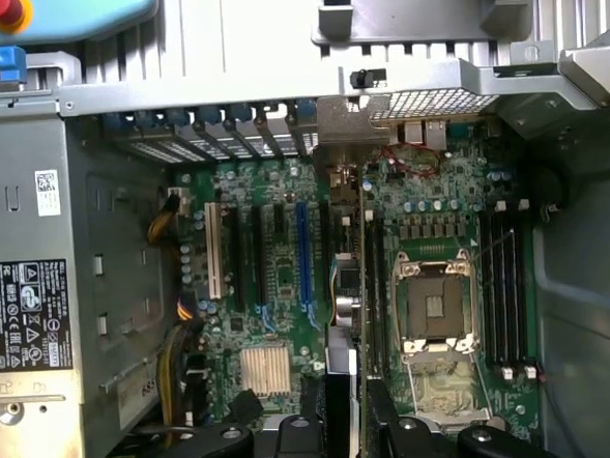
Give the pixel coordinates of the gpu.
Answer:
[344, 295]

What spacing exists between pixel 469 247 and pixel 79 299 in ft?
1.015

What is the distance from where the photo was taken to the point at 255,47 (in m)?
0.395

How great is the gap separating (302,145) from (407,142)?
92 mm

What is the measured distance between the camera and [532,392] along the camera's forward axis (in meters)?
0.362

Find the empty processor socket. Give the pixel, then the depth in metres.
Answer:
(437, 304), 0.366 metres

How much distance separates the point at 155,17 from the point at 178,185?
6.66 inches

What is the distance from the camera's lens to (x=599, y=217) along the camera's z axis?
26.8 cm

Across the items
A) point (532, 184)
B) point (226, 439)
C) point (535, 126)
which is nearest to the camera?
point (226, 439)

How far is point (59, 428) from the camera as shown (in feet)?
0.770

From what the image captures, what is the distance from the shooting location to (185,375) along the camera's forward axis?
37.1 cm

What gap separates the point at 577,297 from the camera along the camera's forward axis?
30.2 cm

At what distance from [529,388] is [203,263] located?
32.0 cm

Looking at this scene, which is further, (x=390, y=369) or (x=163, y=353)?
(x=390, y=369)

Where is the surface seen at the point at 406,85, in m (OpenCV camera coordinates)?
(0.055, -0.078, 0.220)

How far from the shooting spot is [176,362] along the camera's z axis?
0.297 metres

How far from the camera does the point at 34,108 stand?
23.0cm

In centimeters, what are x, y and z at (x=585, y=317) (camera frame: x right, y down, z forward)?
(20.7, 6.5, 29.2)

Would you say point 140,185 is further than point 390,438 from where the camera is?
Yes
